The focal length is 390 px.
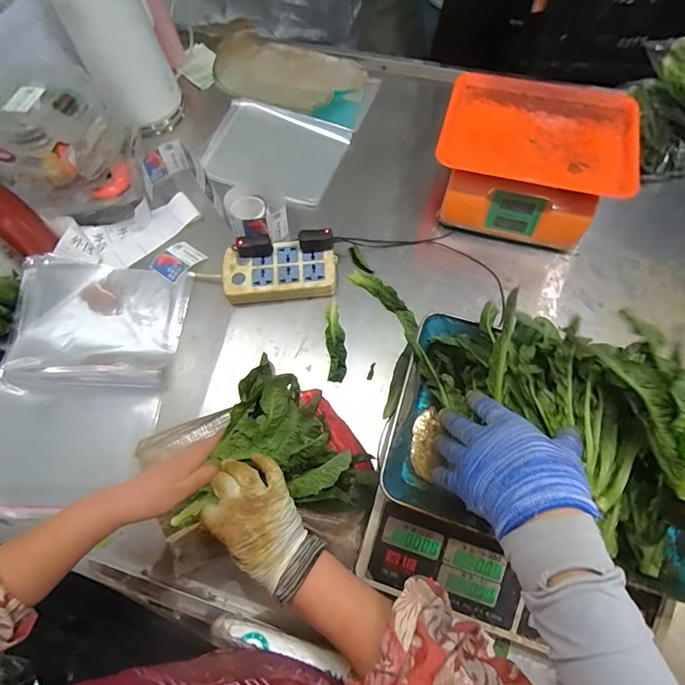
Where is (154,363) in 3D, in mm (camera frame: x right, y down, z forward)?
(-283, 32, 591)

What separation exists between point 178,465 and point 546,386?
40.6cm

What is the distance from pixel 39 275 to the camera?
621 millimetres

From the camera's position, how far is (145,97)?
749 mm

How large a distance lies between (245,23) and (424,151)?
0.70 metres

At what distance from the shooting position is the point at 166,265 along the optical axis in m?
0.66

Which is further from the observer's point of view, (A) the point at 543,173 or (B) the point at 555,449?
(A) the point at 543,173

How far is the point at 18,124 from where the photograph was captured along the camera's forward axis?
57.2 centimetres

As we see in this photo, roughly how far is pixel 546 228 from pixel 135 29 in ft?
2.52

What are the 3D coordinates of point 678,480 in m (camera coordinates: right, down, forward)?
(0.293, 0.120, 0.341)

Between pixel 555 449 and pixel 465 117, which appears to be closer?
pixel 555 449

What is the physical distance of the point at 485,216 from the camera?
65.6 centimetres

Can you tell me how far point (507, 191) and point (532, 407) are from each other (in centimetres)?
39.5

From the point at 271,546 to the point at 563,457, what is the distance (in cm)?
26.8

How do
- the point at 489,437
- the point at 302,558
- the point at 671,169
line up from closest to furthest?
the point at 489,437
the point at 302,558
the point at 671,169

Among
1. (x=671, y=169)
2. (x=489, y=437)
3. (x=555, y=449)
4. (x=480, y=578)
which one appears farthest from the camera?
(x=671, y=169)

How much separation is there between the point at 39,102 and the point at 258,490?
645mm

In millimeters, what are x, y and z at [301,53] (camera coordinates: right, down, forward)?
(-91, -637, 865)

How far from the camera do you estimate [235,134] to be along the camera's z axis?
76.7 centimetres

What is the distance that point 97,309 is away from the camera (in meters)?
0.64

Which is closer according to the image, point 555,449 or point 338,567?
point 555,449

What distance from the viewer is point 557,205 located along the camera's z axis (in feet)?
2.01

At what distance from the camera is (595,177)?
0.59 m
